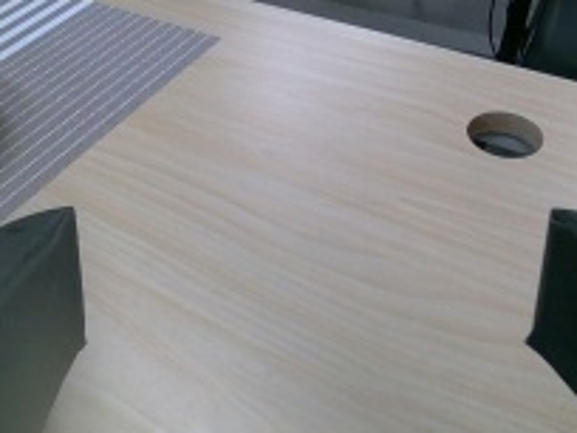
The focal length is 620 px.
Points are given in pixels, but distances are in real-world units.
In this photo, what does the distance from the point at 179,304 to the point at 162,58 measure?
252 millimetres

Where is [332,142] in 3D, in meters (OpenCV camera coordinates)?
(0.030, -0.051, 0.425)

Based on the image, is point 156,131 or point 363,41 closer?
point 156,131

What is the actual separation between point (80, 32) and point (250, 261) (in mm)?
312

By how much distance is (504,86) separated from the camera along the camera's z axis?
463 millimetres

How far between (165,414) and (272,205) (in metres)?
0.146

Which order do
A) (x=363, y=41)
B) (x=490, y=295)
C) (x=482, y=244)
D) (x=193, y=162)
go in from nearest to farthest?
(x=490, y=295)
(x=482, y=244)
(x=193, y=162)
(x=363, y=41)

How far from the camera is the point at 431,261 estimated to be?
0.352 meters

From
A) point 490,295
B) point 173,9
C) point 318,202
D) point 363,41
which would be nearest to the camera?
point 490,295

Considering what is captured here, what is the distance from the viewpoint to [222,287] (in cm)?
34.2

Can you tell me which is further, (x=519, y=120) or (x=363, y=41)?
(x=363, y=41)

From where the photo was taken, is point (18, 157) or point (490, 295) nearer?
point (490, 295)

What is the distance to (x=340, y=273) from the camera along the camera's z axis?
0.347 meters

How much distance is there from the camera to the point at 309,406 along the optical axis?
293 millimetres

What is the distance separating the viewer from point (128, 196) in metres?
0.394

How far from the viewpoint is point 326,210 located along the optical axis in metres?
0.380

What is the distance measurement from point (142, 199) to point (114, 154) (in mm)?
53

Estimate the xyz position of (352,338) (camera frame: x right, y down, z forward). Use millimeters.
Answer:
(32, 62, 319)

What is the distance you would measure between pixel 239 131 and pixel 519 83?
213 mm

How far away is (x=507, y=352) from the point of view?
311 millimetres

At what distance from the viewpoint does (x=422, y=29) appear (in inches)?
69.39

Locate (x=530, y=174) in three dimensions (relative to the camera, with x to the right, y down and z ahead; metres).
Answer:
(0.153, -0.027, 0.398)

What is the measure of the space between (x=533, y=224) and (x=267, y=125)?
0.616 feet
